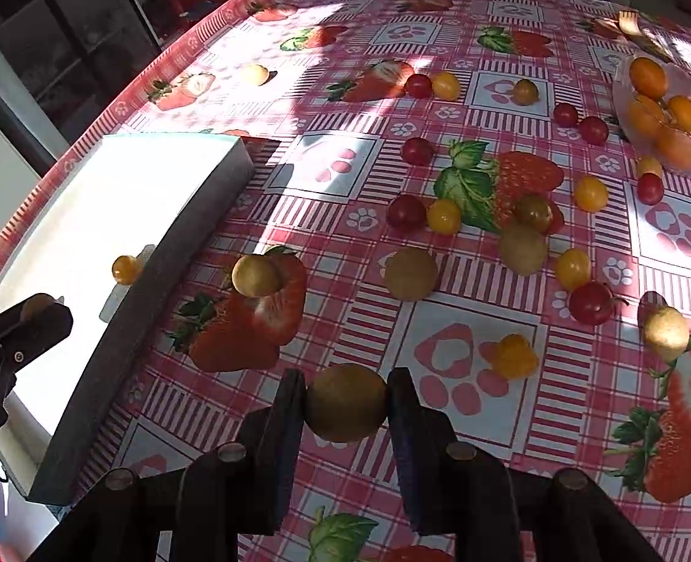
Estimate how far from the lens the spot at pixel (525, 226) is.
18 cm
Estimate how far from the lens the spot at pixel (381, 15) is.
42 cm
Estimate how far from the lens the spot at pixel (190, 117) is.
36 cm
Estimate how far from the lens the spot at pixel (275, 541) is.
14 cm
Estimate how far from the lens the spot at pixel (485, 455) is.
7 cm
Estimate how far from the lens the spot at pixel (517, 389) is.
16 cm
